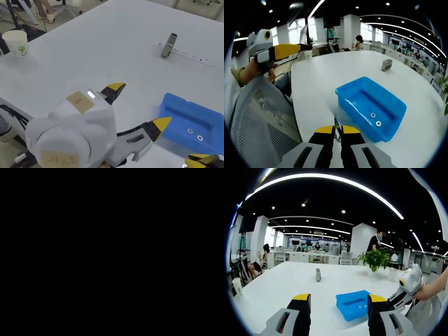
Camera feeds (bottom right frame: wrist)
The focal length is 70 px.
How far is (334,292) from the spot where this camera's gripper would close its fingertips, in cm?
31.6

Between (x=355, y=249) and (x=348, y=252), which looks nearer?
(x=348, y=252)

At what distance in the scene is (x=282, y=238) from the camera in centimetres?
520.5

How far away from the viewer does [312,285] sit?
432mm

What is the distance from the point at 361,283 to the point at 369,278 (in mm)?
177

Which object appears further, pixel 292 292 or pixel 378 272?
pixel 378 272

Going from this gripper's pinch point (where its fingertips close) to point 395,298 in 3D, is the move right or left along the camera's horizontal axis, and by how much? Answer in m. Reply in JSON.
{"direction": "right", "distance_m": 0.174}

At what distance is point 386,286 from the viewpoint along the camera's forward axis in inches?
20.16

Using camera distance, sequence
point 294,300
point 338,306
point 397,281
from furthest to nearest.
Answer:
point 397,281 > point 338,306 > point 294,300

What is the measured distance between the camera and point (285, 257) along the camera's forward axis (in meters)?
2.218

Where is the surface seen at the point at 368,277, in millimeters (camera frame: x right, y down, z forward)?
(297, 193, 728)

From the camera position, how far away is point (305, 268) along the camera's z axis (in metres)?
0.788

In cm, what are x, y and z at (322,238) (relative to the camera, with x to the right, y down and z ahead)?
(-133.8, -158.0, 541.5)

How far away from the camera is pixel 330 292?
1.253 feet

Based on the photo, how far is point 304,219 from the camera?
12.158 feet

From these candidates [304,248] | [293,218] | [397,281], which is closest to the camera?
[397,281]

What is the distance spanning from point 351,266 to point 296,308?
3.880 feet

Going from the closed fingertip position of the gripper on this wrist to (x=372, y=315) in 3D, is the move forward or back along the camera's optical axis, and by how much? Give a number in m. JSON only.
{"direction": "back", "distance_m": 0.058}

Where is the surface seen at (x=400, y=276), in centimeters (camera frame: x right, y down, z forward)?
(87.0, 25.5, 79.2)

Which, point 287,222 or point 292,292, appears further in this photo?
point 287,222

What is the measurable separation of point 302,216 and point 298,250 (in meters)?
3.037

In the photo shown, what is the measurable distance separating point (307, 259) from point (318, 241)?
3239 millimetres

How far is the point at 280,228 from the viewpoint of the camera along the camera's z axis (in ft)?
14.058

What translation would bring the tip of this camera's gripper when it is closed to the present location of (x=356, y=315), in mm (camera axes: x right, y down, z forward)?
(55, 142, 85)

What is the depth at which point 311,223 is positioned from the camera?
4336 mm

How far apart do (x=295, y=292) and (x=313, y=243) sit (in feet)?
18.477

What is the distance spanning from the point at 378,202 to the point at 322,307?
291.2 centimetres
